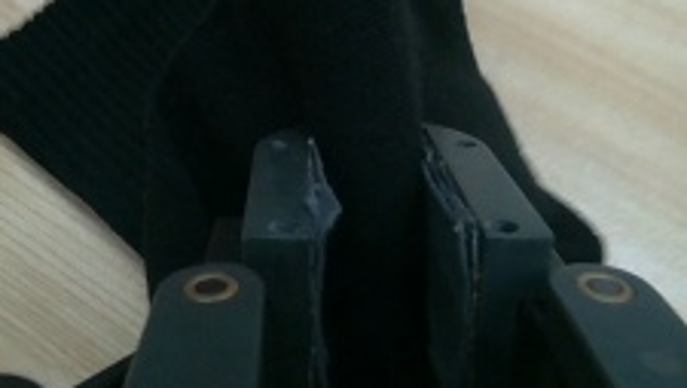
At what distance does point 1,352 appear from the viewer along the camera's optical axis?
150 mm

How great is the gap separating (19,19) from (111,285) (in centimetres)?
7.4

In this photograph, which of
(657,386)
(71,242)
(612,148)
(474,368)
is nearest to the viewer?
(657,386)

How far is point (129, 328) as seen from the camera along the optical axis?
15.5 centimetres

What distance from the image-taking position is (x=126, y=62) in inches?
6.50

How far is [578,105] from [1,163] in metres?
0.149

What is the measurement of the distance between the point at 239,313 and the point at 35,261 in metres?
0.109

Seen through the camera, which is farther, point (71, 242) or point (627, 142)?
point (627, 142)

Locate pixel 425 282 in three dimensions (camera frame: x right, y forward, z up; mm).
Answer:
(11, 92, -12)

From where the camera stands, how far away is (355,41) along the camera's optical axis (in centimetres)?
9.1

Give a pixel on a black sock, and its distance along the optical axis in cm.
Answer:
[349,38], 9.1 cm

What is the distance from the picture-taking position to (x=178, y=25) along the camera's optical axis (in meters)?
0.168

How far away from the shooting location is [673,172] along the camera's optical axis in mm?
178

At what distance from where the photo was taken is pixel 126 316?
0.155m

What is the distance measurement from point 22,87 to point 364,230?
0.114 meters

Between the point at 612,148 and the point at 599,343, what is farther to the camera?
the point at 612,148

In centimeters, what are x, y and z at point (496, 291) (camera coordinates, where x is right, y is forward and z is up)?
(1.7, 7.7, -1.1)

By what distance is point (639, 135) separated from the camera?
0.179 m
